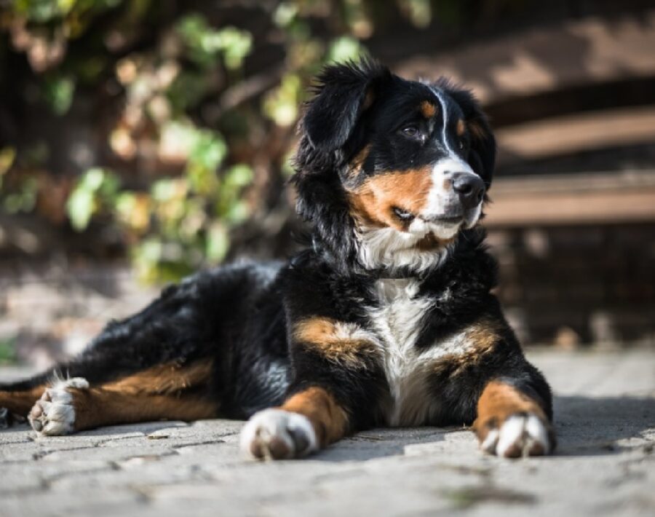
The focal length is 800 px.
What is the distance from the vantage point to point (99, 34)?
26.5 feet

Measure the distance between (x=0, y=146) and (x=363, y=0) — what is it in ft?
13.5

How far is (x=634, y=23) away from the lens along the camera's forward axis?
6.63m

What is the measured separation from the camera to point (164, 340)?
12.7 ft

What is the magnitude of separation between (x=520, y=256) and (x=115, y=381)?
5336 millimetres

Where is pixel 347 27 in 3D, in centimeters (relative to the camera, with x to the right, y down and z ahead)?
(20, -229, 792)

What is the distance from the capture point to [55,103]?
26.7 feet

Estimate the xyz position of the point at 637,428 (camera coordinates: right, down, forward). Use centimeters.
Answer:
(121, 66, 312)

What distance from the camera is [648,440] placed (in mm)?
2809

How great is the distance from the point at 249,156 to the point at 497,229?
8.52 feet

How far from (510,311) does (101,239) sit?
170 inches

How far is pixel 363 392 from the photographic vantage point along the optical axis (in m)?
3.17

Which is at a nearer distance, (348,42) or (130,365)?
(130,365)

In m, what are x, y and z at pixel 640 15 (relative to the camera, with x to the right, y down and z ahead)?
(2.61, -2.03, 6.67)

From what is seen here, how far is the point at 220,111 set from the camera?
8164mm

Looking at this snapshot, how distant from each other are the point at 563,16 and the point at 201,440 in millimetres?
6490

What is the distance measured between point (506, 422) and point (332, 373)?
0.80 meters

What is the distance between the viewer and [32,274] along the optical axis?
8469mm

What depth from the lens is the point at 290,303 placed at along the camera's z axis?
3.36 meters

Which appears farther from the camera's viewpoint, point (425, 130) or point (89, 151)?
point (89, 151)

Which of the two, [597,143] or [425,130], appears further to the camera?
[597,143]

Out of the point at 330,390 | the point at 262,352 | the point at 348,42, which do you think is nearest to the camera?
the point at 330,390

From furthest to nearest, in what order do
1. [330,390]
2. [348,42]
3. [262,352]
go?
[348,42]
[262,352]
[330,390]
